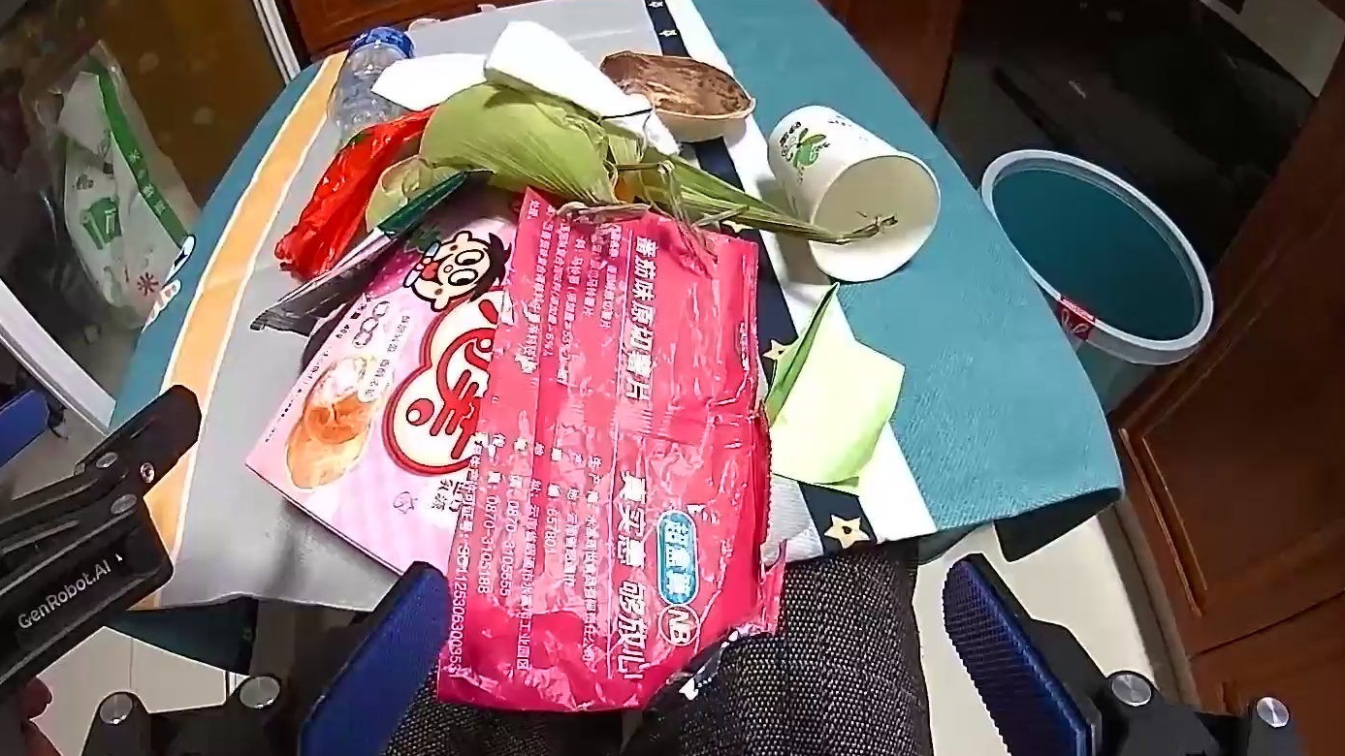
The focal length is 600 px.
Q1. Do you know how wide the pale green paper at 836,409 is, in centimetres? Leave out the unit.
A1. 4.6

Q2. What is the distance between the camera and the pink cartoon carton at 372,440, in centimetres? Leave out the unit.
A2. 19.2

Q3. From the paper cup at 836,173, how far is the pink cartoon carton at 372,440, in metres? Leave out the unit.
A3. 0.215

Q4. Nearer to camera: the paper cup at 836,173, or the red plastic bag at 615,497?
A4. red plastic bag

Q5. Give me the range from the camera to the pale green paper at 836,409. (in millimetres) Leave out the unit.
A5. 244

